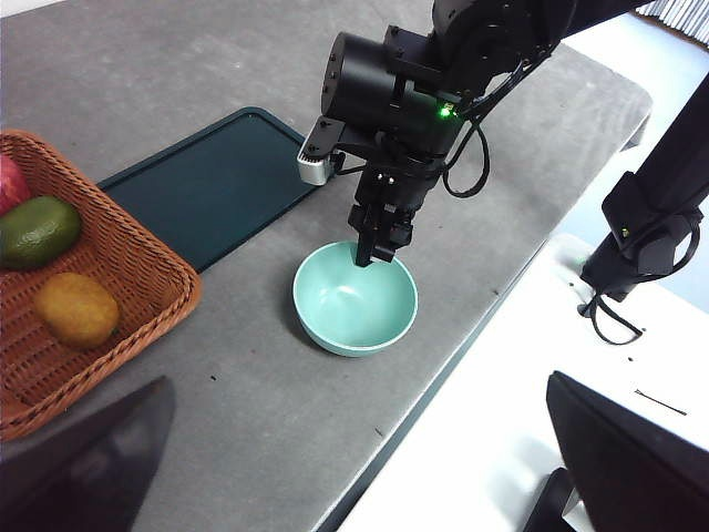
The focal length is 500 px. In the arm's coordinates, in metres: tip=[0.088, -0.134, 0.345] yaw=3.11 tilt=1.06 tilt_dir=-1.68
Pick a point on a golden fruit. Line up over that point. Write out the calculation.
Golden fruit: pixel (78, 309)
Going straight down, the gripper lands: below the image
Error right in the image ~ -0.205 m
Error up in the image ~ 0.186 m
Image right, in the arm's axes = (cos(yaw), sin(yaw)) = (cos(3.11), sin(3.11)) = (-1.000, 0.032)
Image up, in the arm's axes = (-sin(yaw), cos(yaw)) = (-0.032, -1.000)
Move = error right * image right + error up * image up = -0.205 * (-1.000, 0.032) + 0.186 * (-0.032, -1.000) = (0.199, -0.193) m
Target = tip + move = (0.088, -0.134) + (0.199, -0.193) = (0.287, -0.327) m
Distance to move = sqrt(0.199**2 + (-0.193)**2) = 0.277 m
Lined up already (within 0.02 m)? 0.277 >= 0.02, so no
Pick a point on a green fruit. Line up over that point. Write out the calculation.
Green fruit: pixel (37, 232)
Going straight down, the gripper lands: below the image
Error right in the image ~ -0.263 m
Error up in the image ~ 0.260 m
Image right, in the arm's axes = (cos(yaw), sin(yaw)) = (cos(3.11), sin(3.11)) = (-1.000, 0.032)
Image up, in the arm's axes = (-sin(yaw), cos(yaw)) = (-0.032, -1.000)
Move = error right * image right + error up * image up = -0.263 * (-1.000, 0.032) + 0.260 * (-0.032, -1.000) = (0.255, -0.268) m
Target = tip + move = (0.088, -0.134) + (0.255, -0.268) = (0.343, -0.402) m
Distance to move = sqrt(0.255**2 + (-0.268)**2) = 0.370 m
Lined up already (within 0.02 m)? 0.370 >= 0.02, so no
